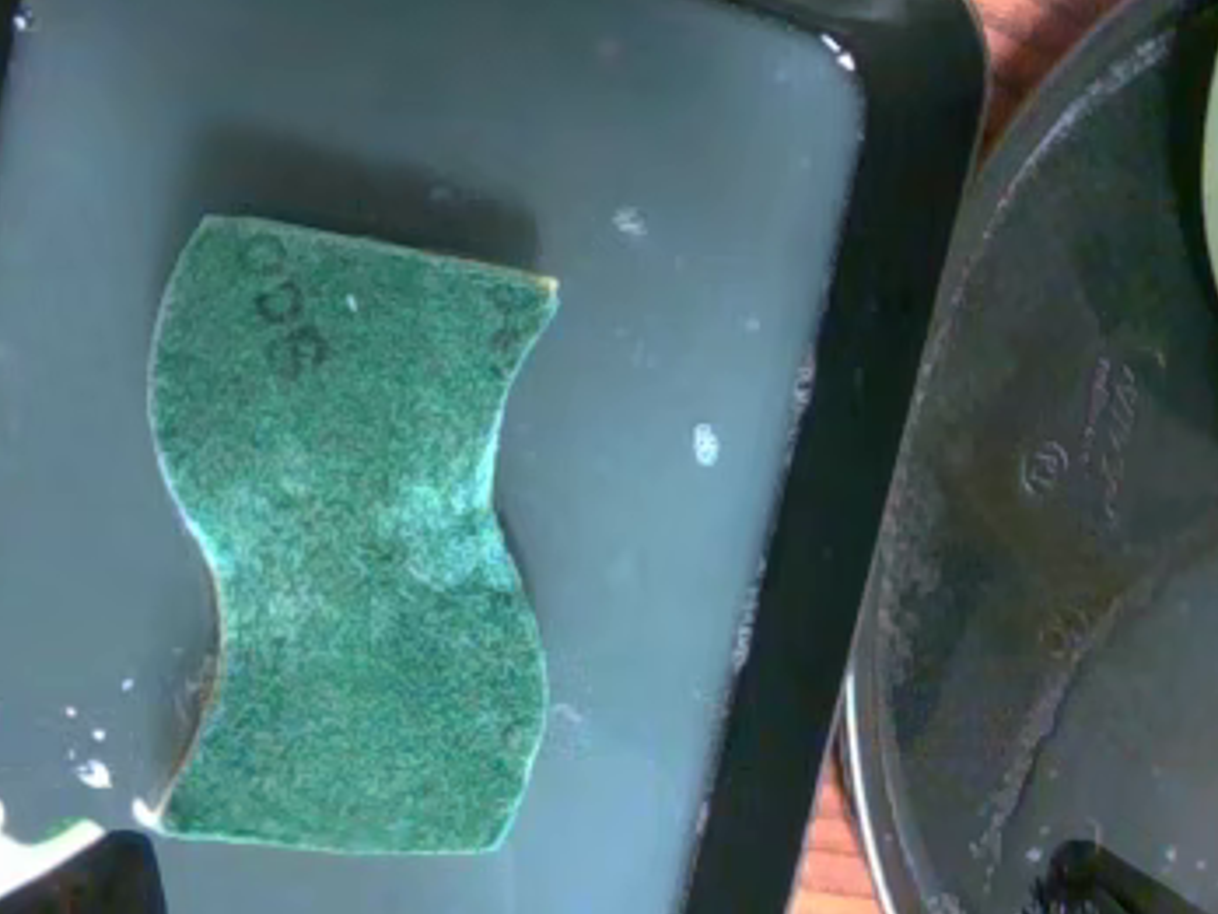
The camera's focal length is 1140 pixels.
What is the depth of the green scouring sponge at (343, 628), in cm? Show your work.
Physical size ≈ 11.6 cm
Opposite edges: (336, 852), (356, 240)
Size in pixels = √((356 − 336)² + (852 − 240)²) = 612 px
Depth = focal length × physical size / size in pixels = 1140 × 11.6 / 612 = 21.6 cm
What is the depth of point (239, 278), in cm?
20.7
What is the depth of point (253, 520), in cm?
21.0
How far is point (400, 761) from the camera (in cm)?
21.9
